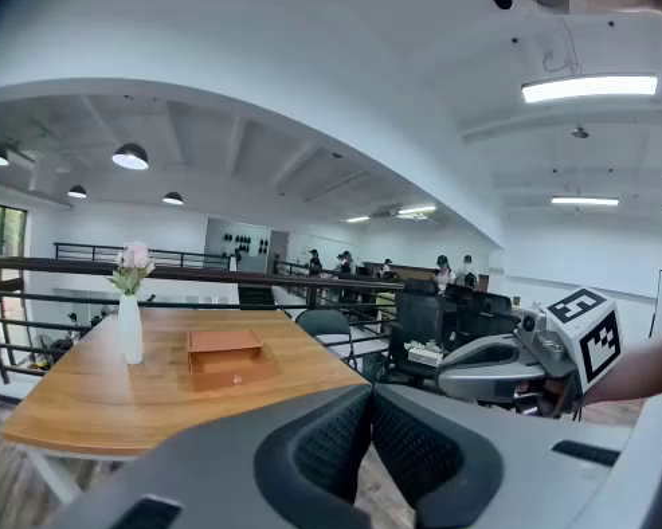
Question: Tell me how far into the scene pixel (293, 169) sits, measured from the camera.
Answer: Maybe 5.5 m.

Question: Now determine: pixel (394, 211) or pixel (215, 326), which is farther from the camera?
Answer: Pixel (394, 211) is the farther one.

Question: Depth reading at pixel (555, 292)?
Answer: Somewhere near 2.9 m.

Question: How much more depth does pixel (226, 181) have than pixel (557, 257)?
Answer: I'd say 3.1 m.

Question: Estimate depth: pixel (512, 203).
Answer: Roughly 3.9 m from the viewpoint.

